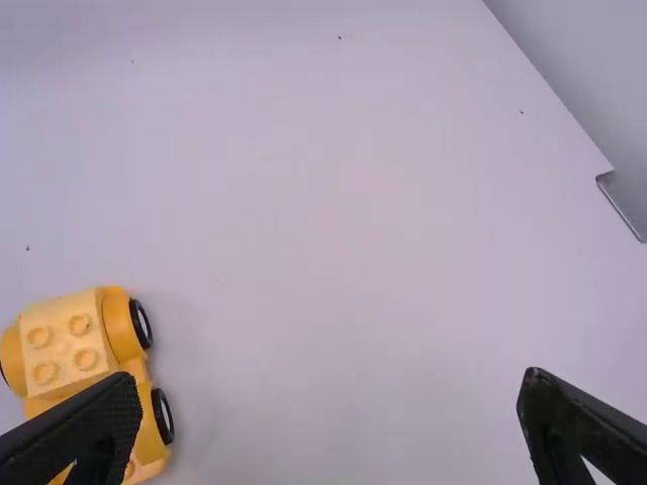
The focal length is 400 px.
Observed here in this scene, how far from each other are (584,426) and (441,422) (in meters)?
0.170

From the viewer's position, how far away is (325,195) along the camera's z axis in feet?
0.902

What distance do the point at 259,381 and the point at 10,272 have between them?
0.493ft

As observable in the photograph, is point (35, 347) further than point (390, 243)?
No

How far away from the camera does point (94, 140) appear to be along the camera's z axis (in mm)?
260

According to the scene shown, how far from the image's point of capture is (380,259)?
0.262 m

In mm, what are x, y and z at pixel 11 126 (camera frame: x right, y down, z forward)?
(-203, -78, 254)

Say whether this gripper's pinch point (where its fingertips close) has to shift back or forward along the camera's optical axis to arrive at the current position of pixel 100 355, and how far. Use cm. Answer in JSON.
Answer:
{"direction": "forward", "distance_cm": 7.8}

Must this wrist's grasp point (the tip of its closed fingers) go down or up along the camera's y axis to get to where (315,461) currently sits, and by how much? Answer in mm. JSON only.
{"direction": "down", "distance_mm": 77}

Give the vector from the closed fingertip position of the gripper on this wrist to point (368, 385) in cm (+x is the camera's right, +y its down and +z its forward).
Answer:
(2.4, 4.4, 13.2)

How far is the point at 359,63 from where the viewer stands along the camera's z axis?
33.7cm

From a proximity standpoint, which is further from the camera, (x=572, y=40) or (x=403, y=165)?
(x=572, y=40)

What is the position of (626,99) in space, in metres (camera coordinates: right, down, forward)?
(0.262, -0.129, 0.341)

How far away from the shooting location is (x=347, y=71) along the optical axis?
1.082 feet

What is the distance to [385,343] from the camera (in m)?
0.239

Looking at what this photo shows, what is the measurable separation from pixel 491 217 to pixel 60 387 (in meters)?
0.280

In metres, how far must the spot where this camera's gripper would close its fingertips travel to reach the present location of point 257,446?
0.134

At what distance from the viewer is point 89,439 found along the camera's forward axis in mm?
76

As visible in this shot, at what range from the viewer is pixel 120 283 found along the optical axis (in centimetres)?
22.5

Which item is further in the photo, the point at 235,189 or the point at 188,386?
the point at 235,189

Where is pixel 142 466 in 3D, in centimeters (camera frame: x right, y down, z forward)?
(-8.1, 9.7, 17.4)

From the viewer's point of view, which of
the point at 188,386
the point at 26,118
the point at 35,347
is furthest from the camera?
the point at 26,118

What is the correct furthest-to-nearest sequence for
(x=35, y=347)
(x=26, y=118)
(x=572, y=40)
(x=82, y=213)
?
(x=572, y=40)
(x=26, y=118)
(x=82, y=213)
(x=35, y=347)

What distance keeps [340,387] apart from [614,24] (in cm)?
37.6

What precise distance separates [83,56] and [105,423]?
302 mm

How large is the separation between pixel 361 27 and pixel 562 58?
20.0 cm

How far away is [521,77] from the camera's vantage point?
0.371 m
